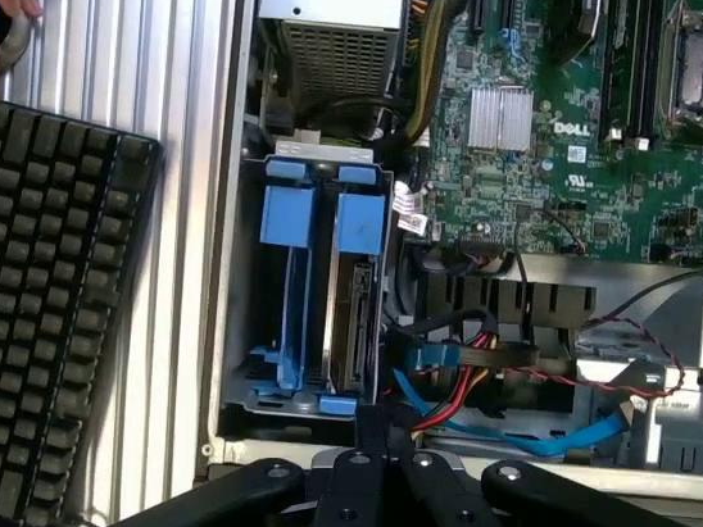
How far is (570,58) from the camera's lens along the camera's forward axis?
0.335m

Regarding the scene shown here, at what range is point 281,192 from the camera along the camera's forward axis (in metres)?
0.230

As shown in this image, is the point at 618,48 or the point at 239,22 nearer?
the point at 239,22

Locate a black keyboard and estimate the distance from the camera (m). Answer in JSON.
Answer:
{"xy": [22, 340], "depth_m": 0.356}

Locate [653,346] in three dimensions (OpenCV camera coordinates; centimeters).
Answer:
(20.0, 5.5, 33.4)

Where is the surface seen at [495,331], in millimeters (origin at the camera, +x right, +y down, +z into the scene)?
(81, 38, 285)

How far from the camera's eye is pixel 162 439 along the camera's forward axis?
1.284 feet

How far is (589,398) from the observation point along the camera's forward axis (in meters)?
0.290

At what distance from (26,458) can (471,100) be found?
408mm

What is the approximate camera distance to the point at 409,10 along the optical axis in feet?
1.128

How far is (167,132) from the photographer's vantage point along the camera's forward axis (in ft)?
1.279

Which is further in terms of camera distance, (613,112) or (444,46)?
(613,112)

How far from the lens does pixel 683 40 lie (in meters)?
0.371

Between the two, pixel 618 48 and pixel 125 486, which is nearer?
pixel 618 48

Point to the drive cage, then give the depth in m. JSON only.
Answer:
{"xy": [295, 295], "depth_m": 0.263}

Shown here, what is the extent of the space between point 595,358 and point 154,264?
317 millimetres

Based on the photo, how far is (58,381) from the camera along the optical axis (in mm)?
360

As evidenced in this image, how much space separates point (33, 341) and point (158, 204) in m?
0.133

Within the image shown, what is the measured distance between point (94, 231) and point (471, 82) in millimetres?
294

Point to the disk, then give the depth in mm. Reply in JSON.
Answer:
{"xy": [354, 308], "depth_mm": 238}
